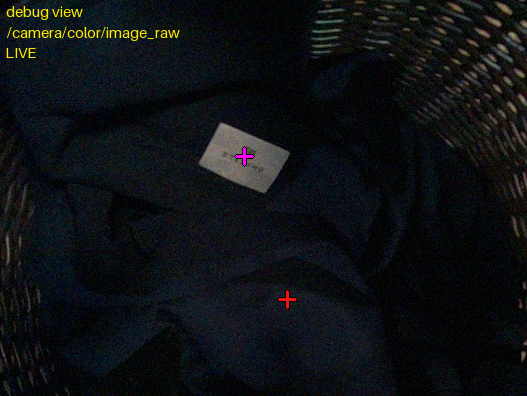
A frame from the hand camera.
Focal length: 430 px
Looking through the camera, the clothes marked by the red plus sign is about 203mm away.
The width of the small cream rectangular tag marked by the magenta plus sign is 25mm.
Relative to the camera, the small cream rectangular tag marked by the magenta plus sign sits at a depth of 209mm.
